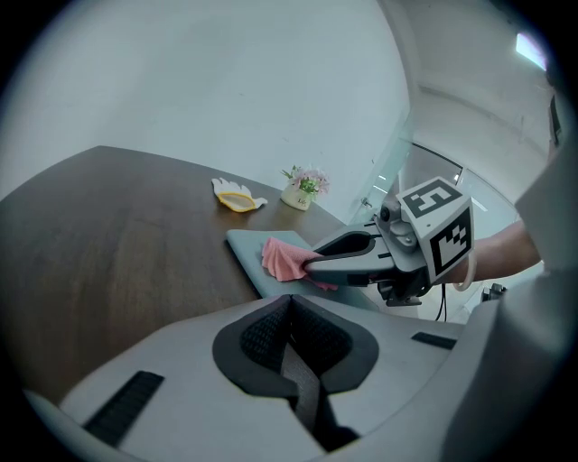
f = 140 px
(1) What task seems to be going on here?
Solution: Wiping a board with a cloth
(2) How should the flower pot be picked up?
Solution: Grip the pot, not the flowers
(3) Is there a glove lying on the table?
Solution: Yes, a white and yellow one
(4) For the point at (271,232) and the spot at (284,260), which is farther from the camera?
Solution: the point at (271,232)
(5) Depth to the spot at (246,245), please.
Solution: about 180 millimeters
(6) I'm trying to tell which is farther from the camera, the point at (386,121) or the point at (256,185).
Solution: the point at (386,121)
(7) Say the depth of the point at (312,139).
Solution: about 703 millimeters
